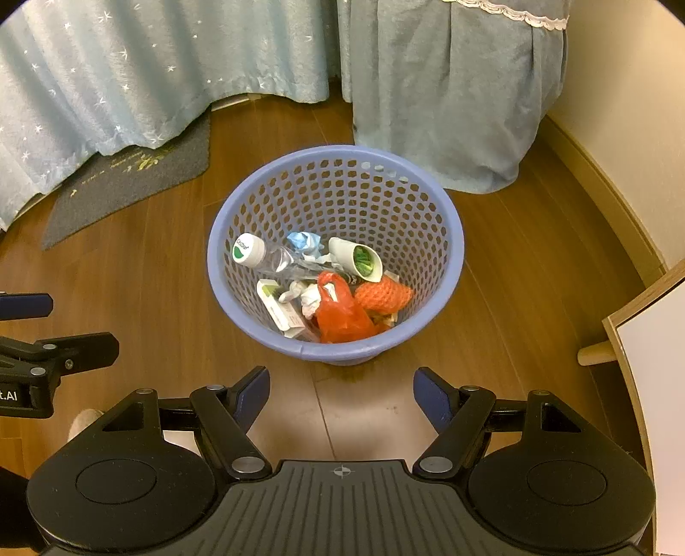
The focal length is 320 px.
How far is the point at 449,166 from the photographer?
0.515m

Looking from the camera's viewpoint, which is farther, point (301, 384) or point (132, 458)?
point (301, 384)

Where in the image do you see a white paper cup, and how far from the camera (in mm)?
(355, 256), 366 mm

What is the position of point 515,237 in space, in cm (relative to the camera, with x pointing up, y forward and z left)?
(9.8, 51.1, -31.9)

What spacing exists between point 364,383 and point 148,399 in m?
0.375

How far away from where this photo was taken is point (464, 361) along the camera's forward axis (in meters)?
0.428

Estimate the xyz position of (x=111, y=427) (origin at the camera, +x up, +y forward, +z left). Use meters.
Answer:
(-0.035, 0.061, 0.059)

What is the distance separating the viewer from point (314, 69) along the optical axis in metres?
0.620

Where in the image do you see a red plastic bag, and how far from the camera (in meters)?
(342, 312), 0.324 meters

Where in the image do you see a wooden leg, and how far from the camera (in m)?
[598, 353], 0.356 m

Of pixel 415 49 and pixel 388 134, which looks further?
pixel 388 134

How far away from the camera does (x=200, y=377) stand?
1.449 feet

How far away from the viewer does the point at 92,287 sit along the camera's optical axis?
0.530 m

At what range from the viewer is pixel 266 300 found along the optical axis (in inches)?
13.55

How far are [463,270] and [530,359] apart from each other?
0.181 meters

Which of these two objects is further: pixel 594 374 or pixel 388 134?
pixel 388 134

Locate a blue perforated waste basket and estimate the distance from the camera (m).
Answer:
[410,200], 0.353 m

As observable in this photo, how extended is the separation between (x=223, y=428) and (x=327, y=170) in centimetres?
32.9

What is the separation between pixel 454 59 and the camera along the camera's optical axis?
1.127 feet

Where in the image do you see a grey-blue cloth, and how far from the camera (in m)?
[450, 94], 0.400 m

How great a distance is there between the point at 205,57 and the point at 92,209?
49.7 cm

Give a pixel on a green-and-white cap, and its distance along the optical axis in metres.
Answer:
[256, 252], 0.324 metres

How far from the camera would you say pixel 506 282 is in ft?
1.563
